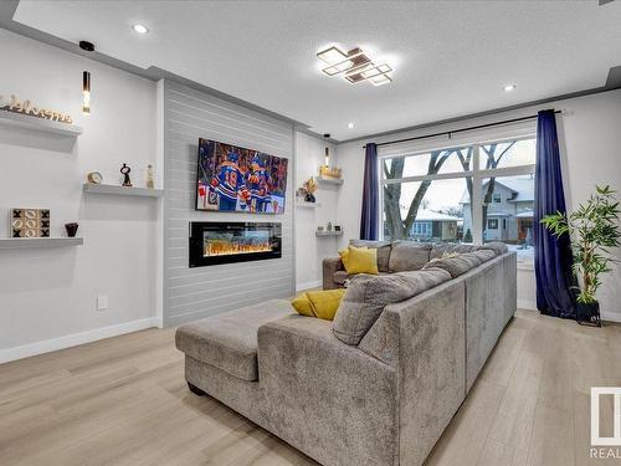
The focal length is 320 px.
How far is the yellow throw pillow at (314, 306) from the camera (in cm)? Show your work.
Endpoints: (291, 301), (342, 298)
Physical span ≈ 28.7 cm
Span in pixels = √((342 − 291)² + (301 − 298)²) = 51 px
Depth = focal length × physical span / span in pixels = 320 × 28.7 / 51 = 180.1 cm
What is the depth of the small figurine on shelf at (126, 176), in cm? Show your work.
Endpoints: (124, 162), (127, 186)
Physical span ≈ 24.5 cm
Span in pixels = √((127 − 124)² + (186 − 162)²) = 24 px
Depth = focal length × physical span / span in pixels = 320 × 24.5 / 24 = 326.7 cm
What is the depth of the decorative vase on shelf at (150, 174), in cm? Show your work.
Endpoints: (150, 164), (150, 188)
Physical span ≈ 26.1 cm
Span in pixels = 188 − 164 = 24 px
Depth = focal length × physical span / span in pixels = 320 × 26.1 / 24 = 348.0 cm
